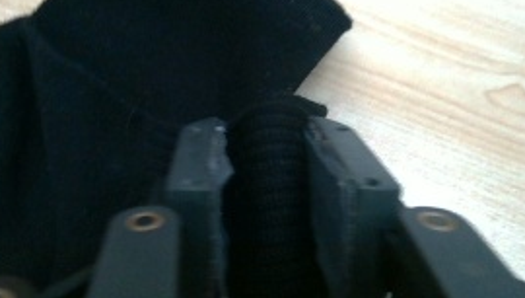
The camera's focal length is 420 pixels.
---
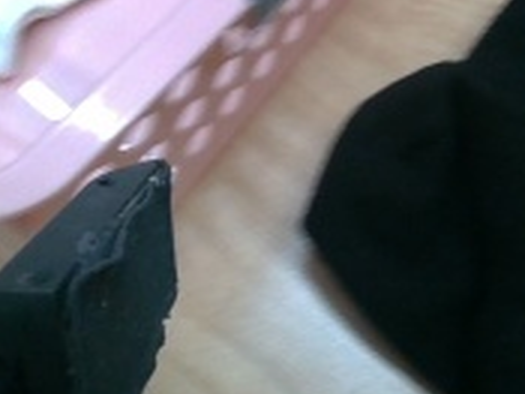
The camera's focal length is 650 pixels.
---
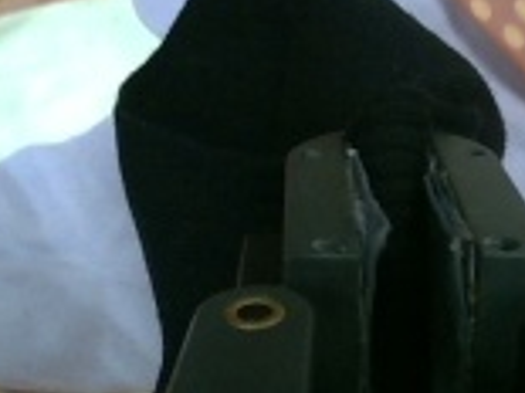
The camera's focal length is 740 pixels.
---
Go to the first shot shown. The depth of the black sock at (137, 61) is 4.8 inches.
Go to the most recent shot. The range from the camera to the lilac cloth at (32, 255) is 9.0 inches.
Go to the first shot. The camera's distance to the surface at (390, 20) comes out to 6.1 inches.
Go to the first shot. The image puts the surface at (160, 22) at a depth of 4.9 inches.
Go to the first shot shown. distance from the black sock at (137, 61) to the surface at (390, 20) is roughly 3.6 inches
